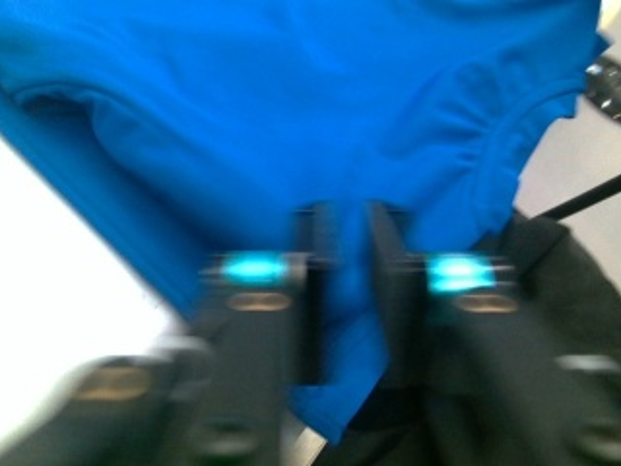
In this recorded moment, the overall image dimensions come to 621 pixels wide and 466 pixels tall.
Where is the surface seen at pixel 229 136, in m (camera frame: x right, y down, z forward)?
(-0.030, -0.036, 0.157)

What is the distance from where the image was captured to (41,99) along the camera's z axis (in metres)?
0.150

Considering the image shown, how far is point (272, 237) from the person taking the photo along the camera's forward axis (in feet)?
0.443

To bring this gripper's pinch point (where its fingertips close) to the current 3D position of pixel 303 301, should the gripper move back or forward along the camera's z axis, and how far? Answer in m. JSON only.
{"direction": "back", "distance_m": 0.032}

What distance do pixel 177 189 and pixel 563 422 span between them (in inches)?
4.81

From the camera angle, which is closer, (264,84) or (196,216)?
(196,216)

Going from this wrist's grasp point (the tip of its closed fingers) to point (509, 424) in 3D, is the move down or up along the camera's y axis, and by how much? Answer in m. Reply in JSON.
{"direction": "down", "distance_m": 0.022}

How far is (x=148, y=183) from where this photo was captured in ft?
0.477

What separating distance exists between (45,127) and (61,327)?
73mm

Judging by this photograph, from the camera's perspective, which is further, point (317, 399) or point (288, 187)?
point (288, 187)

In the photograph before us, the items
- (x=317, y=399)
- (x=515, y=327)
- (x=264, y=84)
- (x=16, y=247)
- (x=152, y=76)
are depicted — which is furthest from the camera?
(x=264, y=84)

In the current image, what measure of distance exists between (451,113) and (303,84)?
0.209 ft

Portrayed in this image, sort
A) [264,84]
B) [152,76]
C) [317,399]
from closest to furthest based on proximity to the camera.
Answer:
[317,399], [152,76], [264,84]

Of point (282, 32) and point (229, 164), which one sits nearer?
point (229, 164)

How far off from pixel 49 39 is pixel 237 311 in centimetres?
13.4

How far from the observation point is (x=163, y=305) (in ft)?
0.432

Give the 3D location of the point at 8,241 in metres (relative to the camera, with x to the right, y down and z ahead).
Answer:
(-0.097, 0.003, 0.134)

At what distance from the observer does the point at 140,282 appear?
0.134 m

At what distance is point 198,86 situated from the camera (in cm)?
16.8

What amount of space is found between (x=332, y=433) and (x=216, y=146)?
0.098m

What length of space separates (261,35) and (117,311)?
13.0cm

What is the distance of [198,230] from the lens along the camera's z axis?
149 millimetres

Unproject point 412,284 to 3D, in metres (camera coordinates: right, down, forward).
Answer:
(0.019, 0.010, 0.078)

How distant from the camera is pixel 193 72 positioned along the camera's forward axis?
17.0 cm

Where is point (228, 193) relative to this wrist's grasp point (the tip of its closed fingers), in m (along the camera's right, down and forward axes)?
(-0.037, -0.015, 0.028)

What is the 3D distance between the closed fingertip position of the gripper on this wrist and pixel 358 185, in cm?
5.5

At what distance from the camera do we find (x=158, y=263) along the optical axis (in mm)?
142
